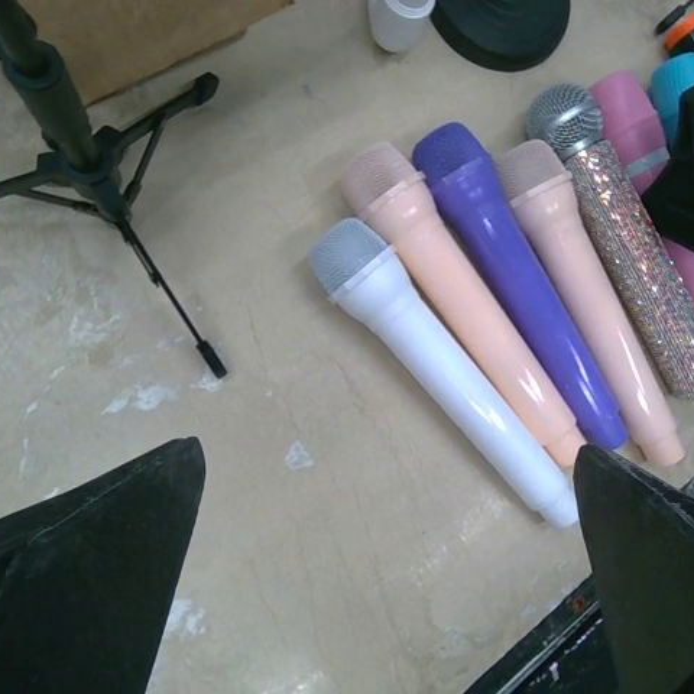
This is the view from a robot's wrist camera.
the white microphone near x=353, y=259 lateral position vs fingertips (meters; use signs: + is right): -0.03
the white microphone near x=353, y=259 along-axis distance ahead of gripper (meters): 0.19
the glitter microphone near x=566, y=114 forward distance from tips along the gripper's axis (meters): 0.30
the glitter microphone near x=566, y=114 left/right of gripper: right
